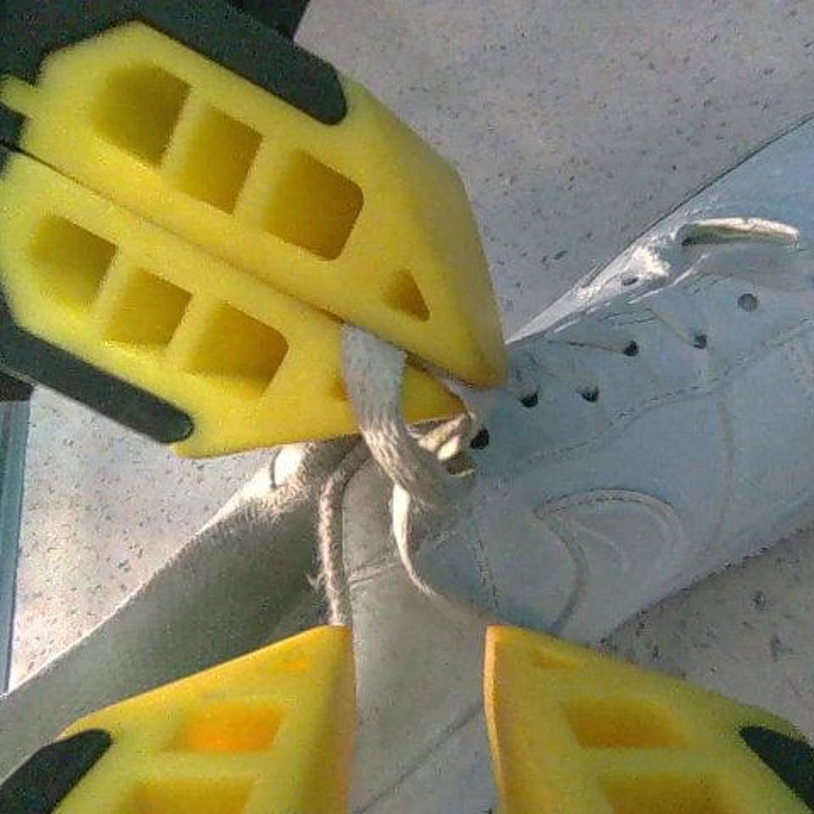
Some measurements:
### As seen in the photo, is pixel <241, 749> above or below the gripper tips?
below

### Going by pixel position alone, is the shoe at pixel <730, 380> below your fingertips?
no

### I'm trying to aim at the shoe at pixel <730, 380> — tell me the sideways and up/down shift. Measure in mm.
62 millimeters right, 20 millimeters up

